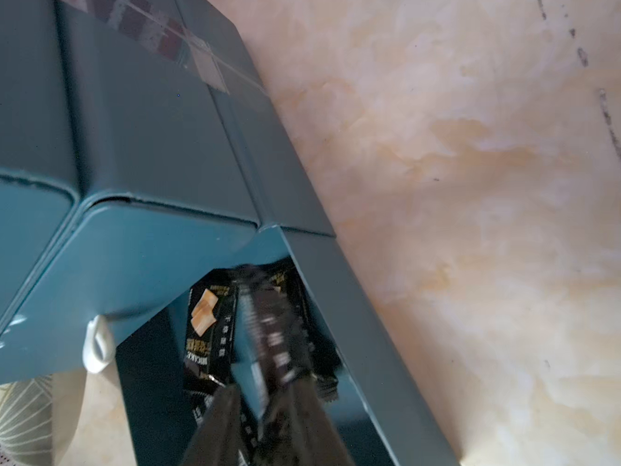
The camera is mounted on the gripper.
Input: nearer the camera? the surface at column 347, row 236 or the surface at column 249, row 168
Output: the surface at column 249, row 168
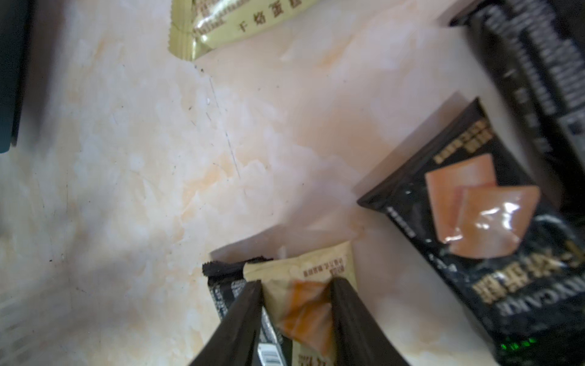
Input: nearer the camera? the surface at column 452, row 308 or the surface at column 73, row 247
Output: the surface at column 452, row 308
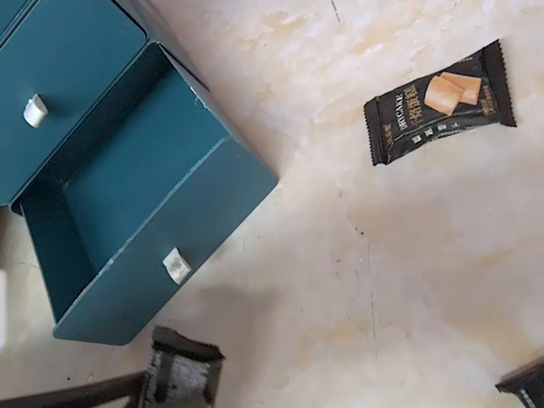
Input: nearer the camera? the surface at column 339, row 191 or the surface at column 531, row 131
Output: the surface at column 531, row 131
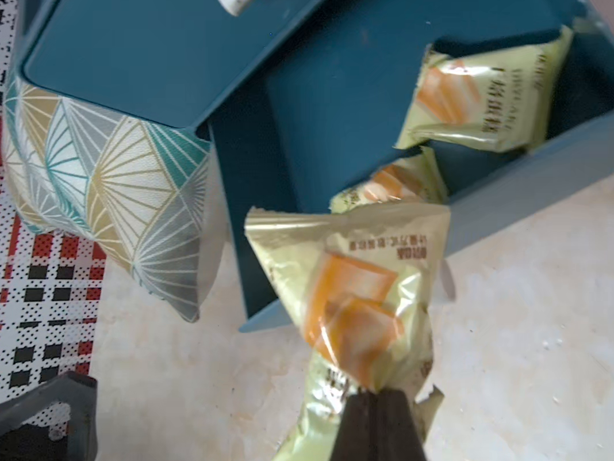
Input: nearer the camera? the surface at column 82, row 75 or the surface at column 75, row 312
Output: the surface at column 82, row 75
